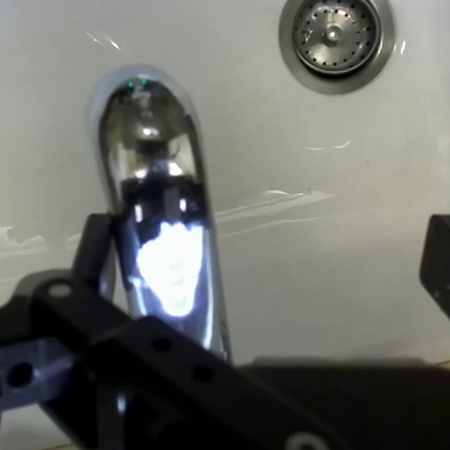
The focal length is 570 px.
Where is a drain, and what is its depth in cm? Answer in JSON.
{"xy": [334, 29], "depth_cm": 52.0}
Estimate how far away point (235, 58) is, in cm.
51.2
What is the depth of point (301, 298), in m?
0.514
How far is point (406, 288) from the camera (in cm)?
49.8
